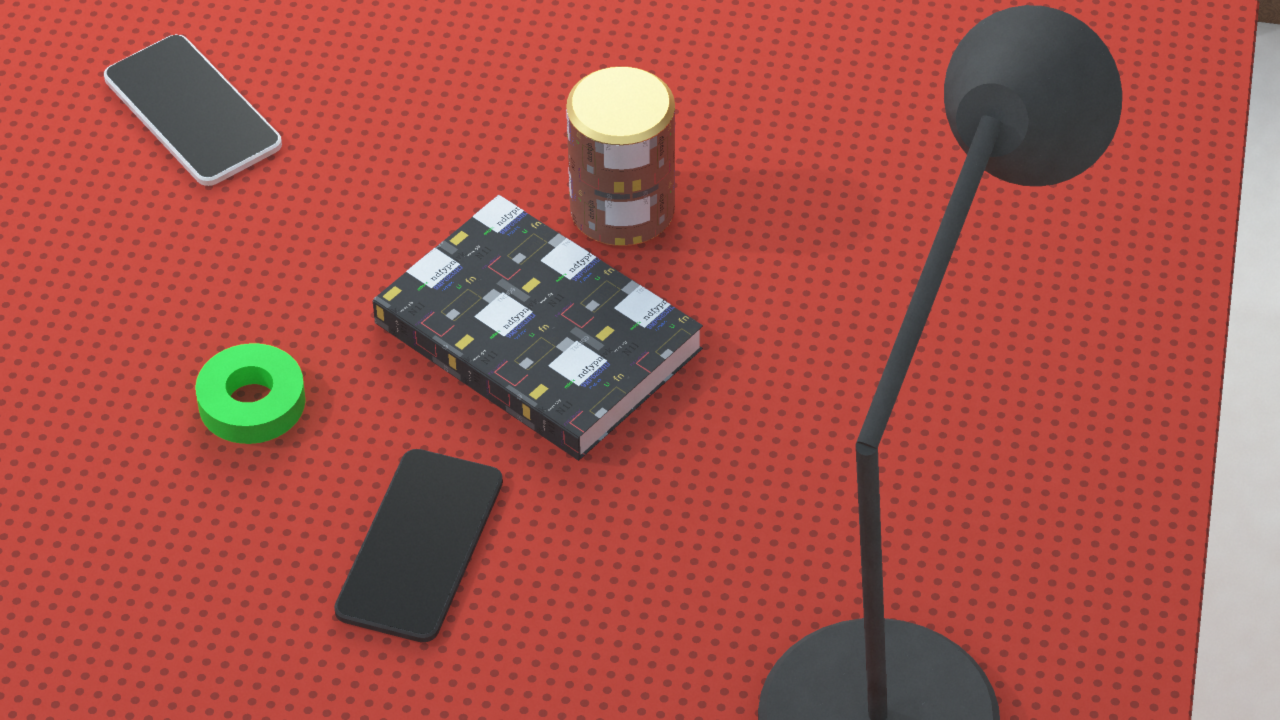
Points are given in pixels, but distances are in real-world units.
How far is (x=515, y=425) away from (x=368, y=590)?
0.17 meters

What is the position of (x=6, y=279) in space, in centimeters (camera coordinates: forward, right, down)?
(228.1, -44.0, -5.6)

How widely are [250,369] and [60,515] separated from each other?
162 mm

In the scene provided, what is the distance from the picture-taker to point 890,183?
2333 mm

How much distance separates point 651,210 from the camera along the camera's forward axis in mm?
2272

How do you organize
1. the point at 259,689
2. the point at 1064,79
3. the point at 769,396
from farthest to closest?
1. the point at 769,396
2. the point at 259,689
3. the point at 1064,79

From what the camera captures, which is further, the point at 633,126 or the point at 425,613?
the point at 633,126

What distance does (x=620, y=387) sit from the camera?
7.156 ft

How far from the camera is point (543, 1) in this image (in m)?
2.46

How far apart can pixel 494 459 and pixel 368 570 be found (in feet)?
0.41

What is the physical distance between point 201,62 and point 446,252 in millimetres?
278

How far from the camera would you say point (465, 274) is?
224.7 centimetres

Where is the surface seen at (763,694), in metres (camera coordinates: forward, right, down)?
(2.033, 0.077, 0.207)

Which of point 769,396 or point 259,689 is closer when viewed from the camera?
point 259,689

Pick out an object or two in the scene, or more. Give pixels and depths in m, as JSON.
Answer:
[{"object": "phone", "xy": [419, 545], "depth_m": 2.118}]

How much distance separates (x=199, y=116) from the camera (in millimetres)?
2370

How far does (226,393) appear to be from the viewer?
2188mm

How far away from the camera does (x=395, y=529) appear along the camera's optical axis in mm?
2127
